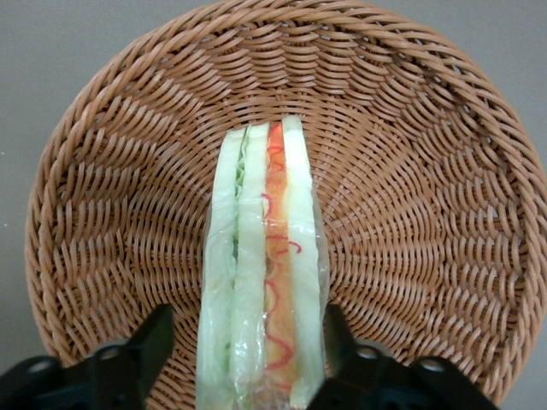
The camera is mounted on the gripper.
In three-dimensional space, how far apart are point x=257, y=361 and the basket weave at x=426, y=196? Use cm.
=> 16.1 centimeters
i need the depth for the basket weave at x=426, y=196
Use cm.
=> 22.0 centimeters
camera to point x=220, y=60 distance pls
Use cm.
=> 18.5 centimeters
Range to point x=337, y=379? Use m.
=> 0.091 meters
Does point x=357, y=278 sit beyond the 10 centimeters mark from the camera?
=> Yes
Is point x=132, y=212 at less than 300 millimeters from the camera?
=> Yes
